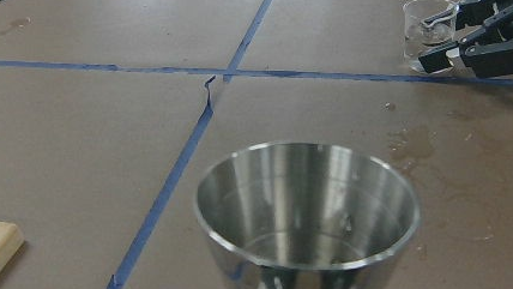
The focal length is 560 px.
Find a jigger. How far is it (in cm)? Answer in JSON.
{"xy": [307, 223], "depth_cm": 20.8}
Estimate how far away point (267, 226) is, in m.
0.206
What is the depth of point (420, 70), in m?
0.533
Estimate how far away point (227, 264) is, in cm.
17.8
